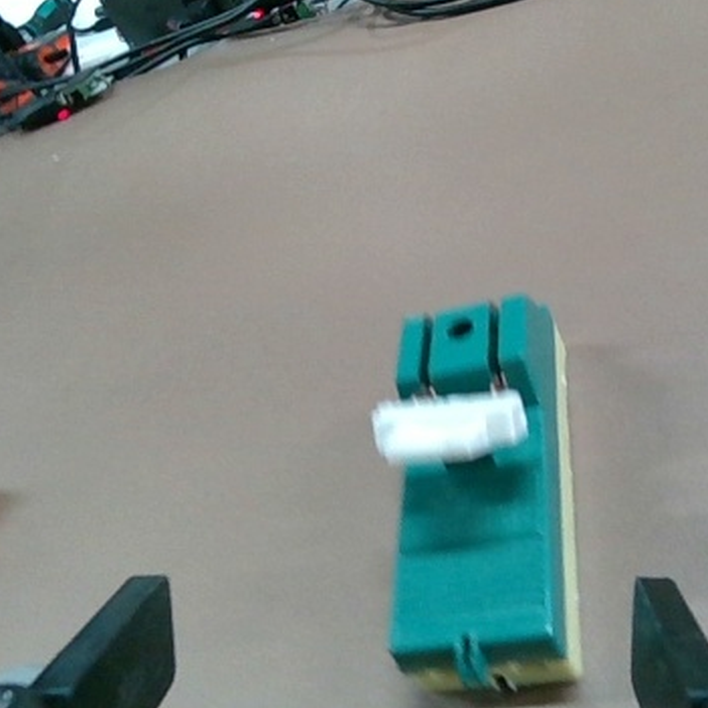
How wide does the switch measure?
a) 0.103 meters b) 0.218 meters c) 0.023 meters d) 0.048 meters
d
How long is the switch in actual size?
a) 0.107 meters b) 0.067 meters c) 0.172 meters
a
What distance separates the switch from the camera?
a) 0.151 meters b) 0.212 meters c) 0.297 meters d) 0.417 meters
b
